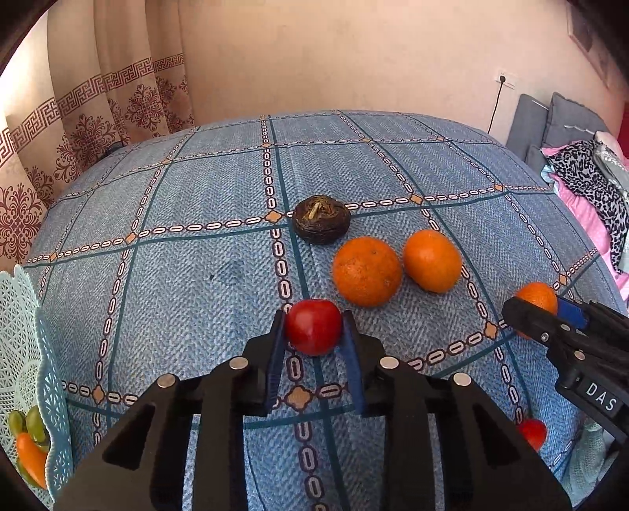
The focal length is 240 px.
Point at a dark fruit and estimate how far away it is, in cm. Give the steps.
Pixel: (321, 218)
Edge pixels: (294, 207), (345, 232)
Apparent span = sqrt((345 - 294)**2 + (232 - 207)**2) = 57 px
Physical span ~ 3.9 cm
Distance = focal length * physical span / apparent span = 240 * 3.9 / 57 = 16.4 cm
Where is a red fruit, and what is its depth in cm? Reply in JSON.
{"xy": [313, 326], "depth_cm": 10.7}
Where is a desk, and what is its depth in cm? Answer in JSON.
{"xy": [197, 275], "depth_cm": 14.7}
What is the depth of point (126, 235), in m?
0.168
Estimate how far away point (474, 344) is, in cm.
11.7
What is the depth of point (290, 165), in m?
0.229
